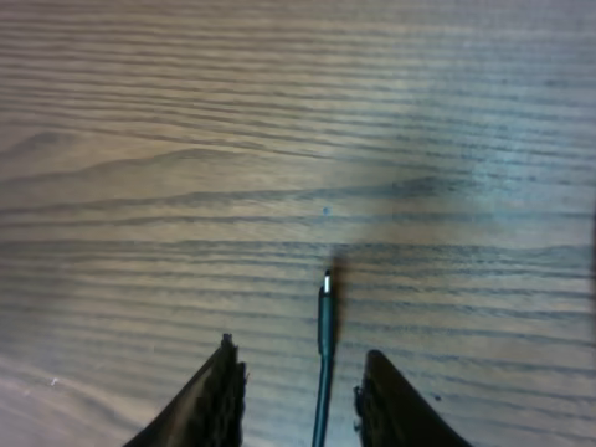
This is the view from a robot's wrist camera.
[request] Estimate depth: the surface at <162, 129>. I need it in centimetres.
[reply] 18.1 cm
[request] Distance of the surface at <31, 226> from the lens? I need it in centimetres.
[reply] 20.4 cm
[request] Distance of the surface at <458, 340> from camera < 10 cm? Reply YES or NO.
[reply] NO
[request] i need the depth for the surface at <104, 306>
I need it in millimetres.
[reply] 194 mm
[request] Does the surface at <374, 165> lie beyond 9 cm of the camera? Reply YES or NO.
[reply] YES
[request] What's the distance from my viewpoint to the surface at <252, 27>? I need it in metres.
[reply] 0.167 m
